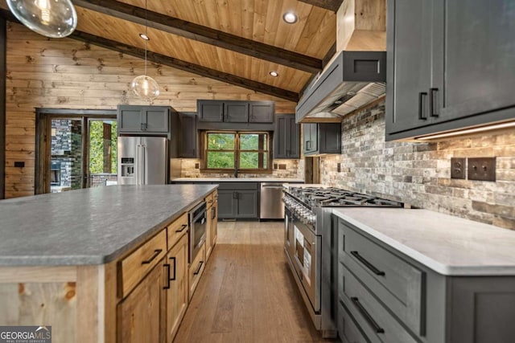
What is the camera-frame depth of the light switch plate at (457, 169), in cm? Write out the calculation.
Edges: (458, 157), (458, 179)
Real size parallel to the image plane ≈ 12.6 cm
Size in the image = 179 - 157 = 22 px
Focal length ≈ 250 px
Distance = focal length × real size / size in the image = 250 × 12.6 / 22 = 143.2 cm
